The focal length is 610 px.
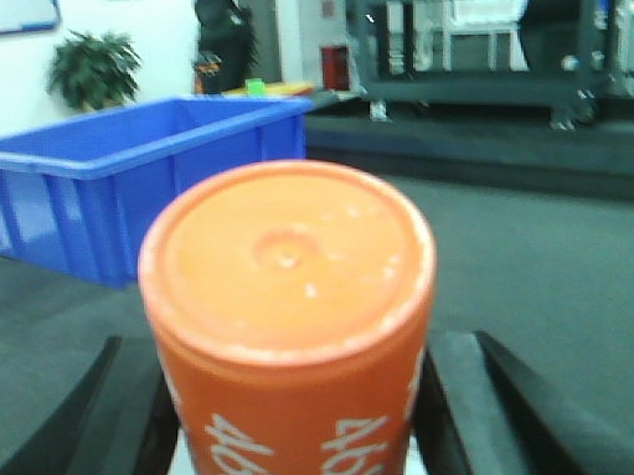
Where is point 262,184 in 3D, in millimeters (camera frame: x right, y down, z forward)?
(-10, -10, 111)

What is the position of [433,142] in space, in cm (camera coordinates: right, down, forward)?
(21.7, -17.9, 114.1)

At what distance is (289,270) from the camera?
94 mm

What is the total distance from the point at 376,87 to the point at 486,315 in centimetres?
143.8

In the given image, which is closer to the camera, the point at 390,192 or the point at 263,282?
the point at 263,282

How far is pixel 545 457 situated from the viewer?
0.08 m

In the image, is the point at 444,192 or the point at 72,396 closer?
the point at 72,396

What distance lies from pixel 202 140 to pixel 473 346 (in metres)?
0.81

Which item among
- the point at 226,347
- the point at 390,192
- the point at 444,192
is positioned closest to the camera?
the point at 226,347

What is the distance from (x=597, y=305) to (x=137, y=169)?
0.58 metres

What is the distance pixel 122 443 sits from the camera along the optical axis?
8.6cm

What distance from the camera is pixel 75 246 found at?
80.7 cm

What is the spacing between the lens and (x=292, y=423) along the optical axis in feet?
0.29

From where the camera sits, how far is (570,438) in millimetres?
81

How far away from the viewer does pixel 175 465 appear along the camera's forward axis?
1.580ft

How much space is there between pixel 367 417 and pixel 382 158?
114.4 cm

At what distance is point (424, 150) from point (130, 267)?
0.61 meters

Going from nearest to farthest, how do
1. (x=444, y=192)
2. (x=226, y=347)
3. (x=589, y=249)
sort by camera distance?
(x=226, y=347), (x=589, y=249), (x=444, y=192)

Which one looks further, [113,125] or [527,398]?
[113,125]

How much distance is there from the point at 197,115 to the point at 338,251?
117.6cm

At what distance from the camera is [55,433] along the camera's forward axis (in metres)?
0.09

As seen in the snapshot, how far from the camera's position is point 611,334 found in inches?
25.08

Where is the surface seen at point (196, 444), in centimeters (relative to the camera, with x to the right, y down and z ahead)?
(-2.0, 3.4, 10.1)
